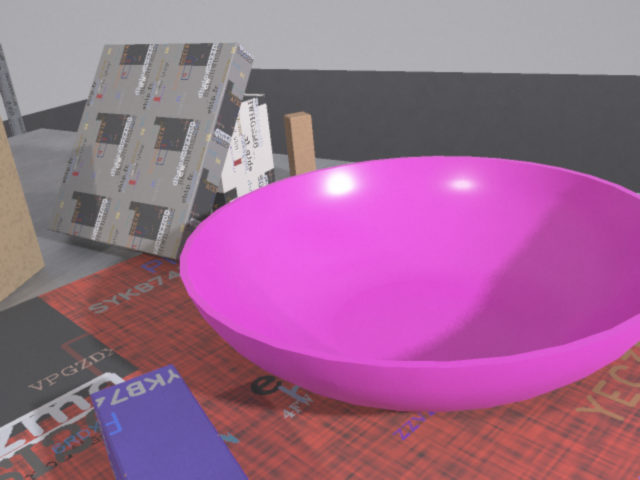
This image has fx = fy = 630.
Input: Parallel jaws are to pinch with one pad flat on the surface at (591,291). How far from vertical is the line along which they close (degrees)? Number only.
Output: 37
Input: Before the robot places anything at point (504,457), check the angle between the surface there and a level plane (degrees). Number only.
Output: 0
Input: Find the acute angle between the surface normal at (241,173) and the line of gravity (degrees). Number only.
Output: 90
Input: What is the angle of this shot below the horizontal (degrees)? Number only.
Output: 24
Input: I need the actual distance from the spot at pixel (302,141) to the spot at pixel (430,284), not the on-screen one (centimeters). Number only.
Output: 19.3
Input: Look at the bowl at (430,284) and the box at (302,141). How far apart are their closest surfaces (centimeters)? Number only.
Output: 12.1
